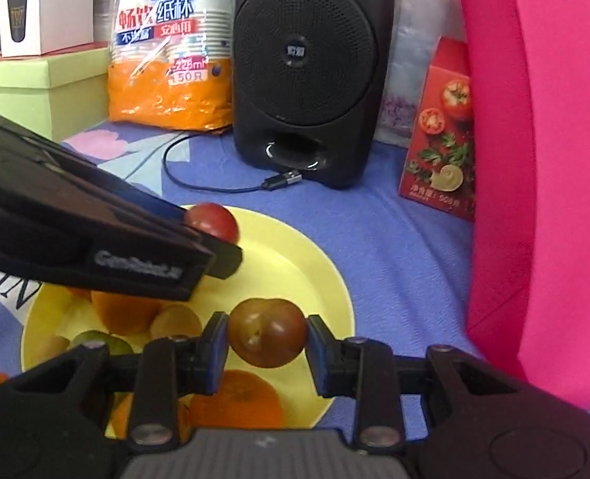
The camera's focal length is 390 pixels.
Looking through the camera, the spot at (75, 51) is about 35.2 cm away.
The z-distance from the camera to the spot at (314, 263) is 24.0 cm.
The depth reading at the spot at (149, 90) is 36.2 cm.
